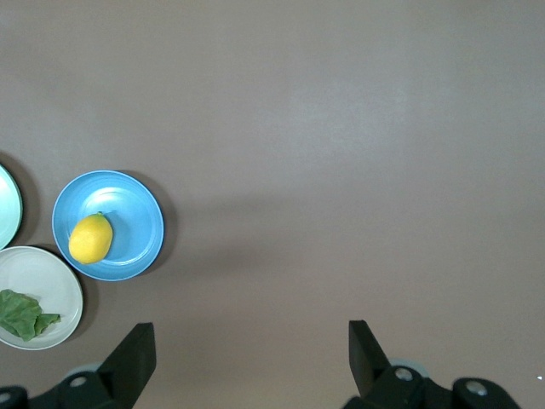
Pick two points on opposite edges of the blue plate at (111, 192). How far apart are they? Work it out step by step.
Real size ≈ 19.8 cm
Opposite edges: (67, 185), (148, 265)
Size in pixels = √((148 − 67)² + (265 − 185)²) = 114 px
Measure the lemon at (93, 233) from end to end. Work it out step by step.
Real size ≈ 8.5 cm
Opposite edges: (79, 262), (103, 215)
Size in pixels = √((103 − 79)² + (262 − 215)²) = 53 px
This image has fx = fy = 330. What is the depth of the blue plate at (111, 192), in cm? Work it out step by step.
Distance = focal length × real size ÷ size in pixels = 330 × 19.8 ÷ 114 = 57.3 cm
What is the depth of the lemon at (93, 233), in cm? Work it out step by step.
Distance = focal length × real size ÷ size in pixels = 330 × 8.5 ÷ 53 = 52.9 cm
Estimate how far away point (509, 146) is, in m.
0.56
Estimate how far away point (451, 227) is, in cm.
58.5
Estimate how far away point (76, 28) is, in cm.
55.7
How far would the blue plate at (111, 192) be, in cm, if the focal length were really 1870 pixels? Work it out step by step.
Distance = focal length × real size ÷ size in pixels = 1870 × 19.8 ÷ 114 = 324.8 cm
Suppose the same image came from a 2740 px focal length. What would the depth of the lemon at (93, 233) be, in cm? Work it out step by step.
Distance = focal length × real size ÷ size in pixels = 2740 × 8.5 ÷ 53 = 439.4 cm
